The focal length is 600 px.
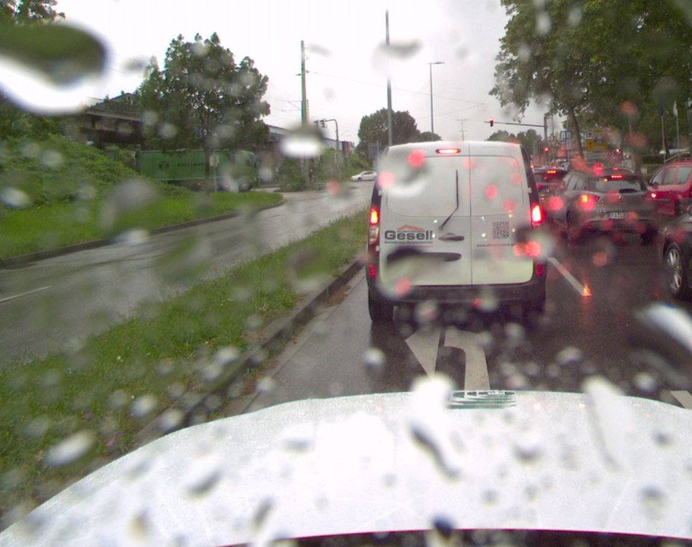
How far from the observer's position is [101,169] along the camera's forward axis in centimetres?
3389

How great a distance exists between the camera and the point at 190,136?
32150mm

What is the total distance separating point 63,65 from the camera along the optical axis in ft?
63.5

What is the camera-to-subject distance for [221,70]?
3281cm

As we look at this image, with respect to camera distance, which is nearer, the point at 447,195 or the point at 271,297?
the point at 447,195

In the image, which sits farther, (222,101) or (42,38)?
(222,101)

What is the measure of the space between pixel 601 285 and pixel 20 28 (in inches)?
775

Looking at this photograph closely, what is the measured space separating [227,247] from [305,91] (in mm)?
41167

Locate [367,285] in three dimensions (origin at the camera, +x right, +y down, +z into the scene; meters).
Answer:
(0.24, 0.09, 5.74)

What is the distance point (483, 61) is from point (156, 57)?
31422mm

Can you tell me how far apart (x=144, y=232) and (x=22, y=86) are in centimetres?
510

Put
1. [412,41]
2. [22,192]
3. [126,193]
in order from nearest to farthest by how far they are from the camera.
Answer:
[412,41]
[22,192]
[126,193]

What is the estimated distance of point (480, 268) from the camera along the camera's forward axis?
18.0ft

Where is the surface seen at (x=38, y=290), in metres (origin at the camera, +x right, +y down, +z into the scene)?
(-4.58, 0.15, 10.57)

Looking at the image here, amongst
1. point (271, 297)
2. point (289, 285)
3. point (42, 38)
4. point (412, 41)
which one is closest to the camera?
point (412, 41)

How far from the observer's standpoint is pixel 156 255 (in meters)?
13.9

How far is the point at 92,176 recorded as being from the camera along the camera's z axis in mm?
33025

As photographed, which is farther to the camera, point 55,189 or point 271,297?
point 55,189

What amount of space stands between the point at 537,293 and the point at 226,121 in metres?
29.1

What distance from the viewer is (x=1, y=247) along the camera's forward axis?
15.0m

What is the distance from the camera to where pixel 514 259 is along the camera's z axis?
5.47 m

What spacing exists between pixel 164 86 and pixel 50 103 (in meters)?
11.2

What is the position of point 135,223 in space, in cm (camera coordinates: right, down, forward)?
(-639, -167, 2063)
